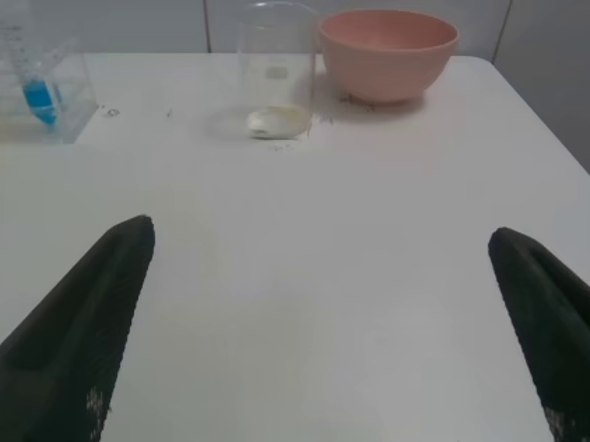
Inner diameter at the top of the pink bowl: 14.1 centimeters
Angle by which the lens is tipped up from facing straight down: 52°
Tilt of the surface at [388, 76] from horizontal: 69°
